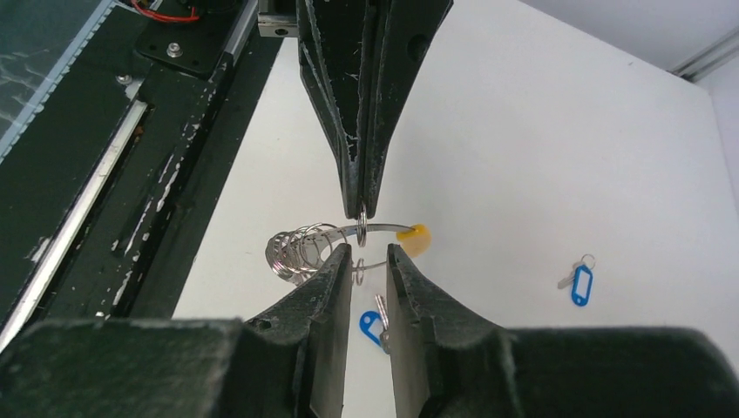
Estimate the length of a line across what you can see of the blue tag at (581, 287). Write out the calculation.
Real size ≈ 4.8 cm
Endpoints: (578, 306), (585, 266)
Size in the image = √((585 - 578)² + (306 - 266)²) = 41 px
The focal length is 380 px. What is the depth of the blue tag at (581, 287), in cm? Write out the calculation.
Depth = focal length × real size / size in the image = 380 × 4.8 / 41 = 44.5 cm
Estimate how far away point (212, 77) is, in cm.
37.2
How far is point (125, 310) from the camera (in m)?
0.290
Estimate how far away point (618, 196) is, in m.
0.496
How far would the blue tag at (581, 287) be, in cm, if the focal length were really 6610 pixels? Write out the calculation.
Depth = focal length × real size / size in the image = 6610 × 4.8 / 41 = 773.9 cm
